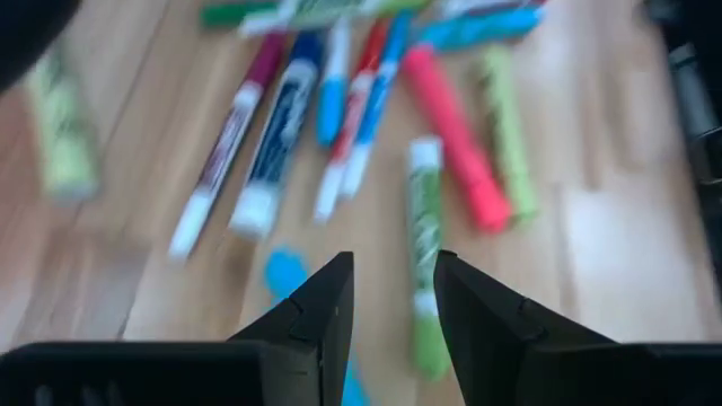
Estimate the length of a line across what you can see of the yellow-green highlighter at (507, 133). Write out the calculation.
Physical size ≈ 1.8 cm
Endpoints: (492, 137), (522, 131)
Size in the image = sqrt((522 - 492)^2 + (137 - 131)^2) = 31 px
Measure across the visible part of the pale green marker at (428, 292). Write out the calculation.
Physical size ≈ 12.2 cm
Endpoints: (422, 138), (432, 379)
Size in the image = sqrt((432 - 422)^2 + (379 - 138)^2) = 241 px
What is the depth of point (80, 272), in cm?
14.8
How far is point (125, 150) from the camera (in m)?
0.17
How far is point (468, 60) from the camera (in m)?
0.26
